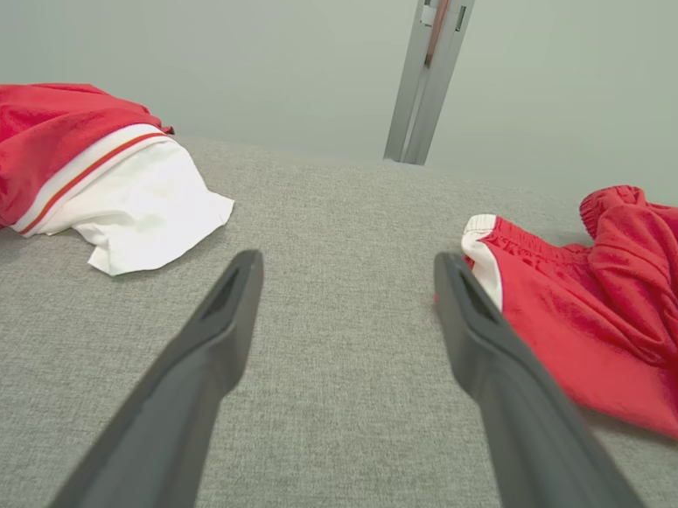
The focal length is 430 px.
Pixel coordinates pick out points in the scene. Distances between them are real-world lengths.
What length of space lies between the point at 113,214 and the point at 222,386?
0.707ft

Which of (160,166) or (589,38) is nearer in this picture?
(160,166)

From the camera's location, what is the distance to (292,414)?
194mm

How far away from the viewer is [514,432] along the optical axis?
2.60 inches

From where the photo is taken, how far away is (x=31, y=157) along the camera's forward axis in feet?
0.791

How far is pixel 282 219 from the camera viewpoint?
31.1 cm

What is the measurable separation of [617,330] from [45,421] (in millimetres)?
276

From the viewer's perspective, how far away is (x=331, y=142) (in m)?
0.752

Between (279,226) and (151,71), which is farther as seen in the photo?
(151,71)

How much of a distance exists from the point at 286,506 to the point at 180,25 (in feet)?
2.226

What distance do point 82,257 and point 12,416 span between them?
0.334ft

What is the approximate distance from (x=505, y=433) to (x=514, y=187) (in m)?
0.417

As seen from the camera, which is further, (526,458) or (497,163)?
(497,163)

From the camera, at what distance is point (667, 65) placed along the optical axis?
685 mm

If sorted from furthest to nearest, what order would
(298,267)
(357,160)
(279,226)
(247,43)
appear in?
(247,43) → (357,160) → (279,226) → (298,267)

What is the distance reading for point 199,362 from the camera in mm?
73

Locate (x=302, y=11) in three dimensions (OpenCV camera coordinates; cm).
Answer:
(-5.5, -36.4, 62.7)

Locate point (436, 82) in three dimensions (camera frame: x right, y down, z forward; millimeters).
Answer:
(161, -282, 693)

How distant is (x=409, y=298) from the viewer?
0.262m

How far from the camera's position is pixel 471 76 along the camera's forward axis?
68.8 cm

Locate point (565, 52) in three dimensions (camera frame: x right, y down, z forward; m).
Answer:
(0.361, -0.323, 0.668)

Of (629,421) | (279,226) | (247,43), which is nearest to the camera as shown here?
(629,421)

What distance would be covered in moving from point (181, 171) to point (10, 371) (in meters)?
0.148
